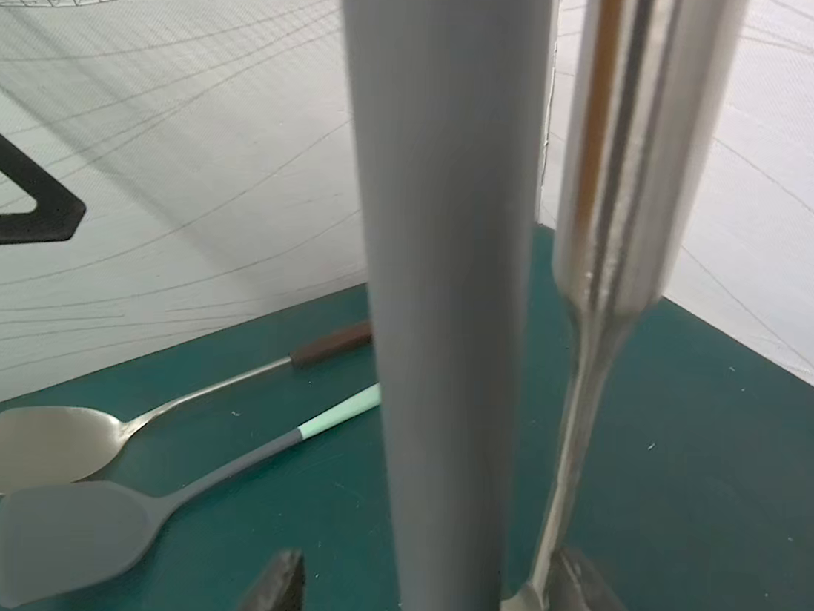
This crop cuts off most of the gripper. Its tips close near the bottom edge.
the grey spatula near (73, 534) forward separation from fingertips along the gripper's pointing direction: 6.9 inches
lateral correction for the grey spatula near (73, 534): left
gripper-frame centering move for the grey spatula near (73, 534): left: 9.6 inches / down: 8.1 inches
